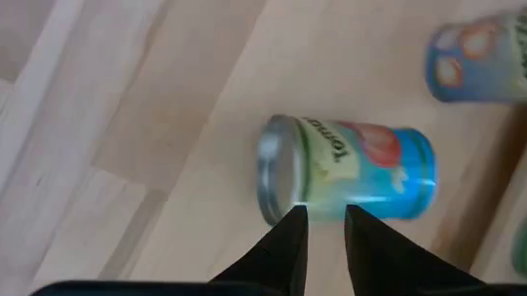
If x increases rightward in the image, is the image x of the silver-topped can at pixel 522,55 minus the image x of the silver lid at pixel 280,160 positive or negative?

Positive.

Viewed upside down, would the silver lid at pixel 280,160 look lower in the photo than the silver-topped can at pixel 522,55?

No.

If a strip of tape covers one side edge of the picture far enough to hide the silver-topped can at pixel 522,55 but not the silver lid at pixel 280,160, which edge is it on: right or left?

Right.

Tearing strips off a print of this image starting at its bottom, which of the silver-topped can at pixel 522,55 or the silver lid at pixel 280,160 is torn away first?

The silver lid.

